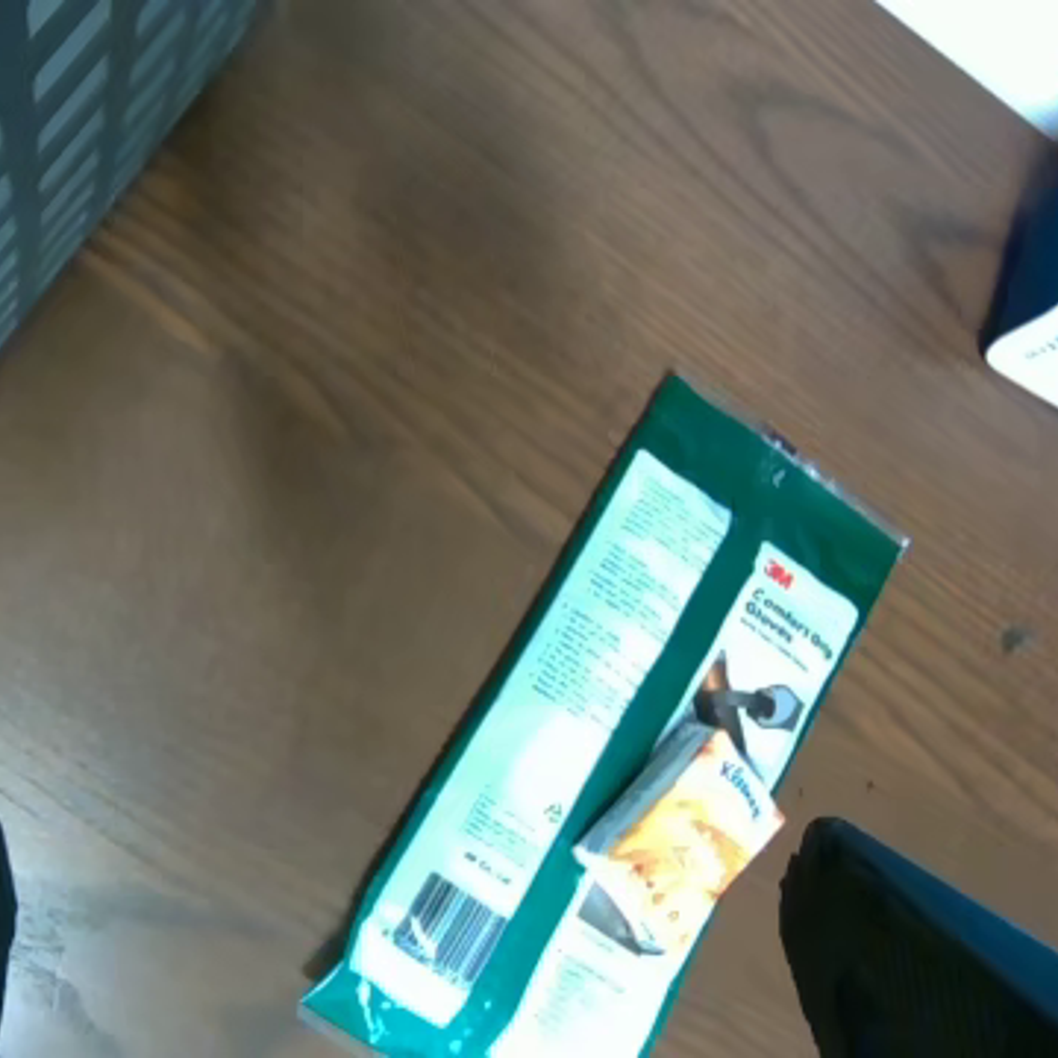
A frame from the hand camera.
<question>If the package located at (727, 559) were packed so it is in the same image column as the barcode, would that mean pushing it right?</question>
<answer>no</answer>
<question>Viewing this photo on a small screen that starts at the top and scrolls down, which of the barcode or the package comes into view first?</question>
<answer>the package</answer>
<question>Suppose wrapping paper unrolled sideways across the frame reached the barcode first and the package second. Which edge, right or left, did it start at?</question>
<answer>left</answer>
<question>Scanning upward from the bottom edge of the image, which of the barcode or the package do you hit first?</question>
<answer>the barcode</answer>
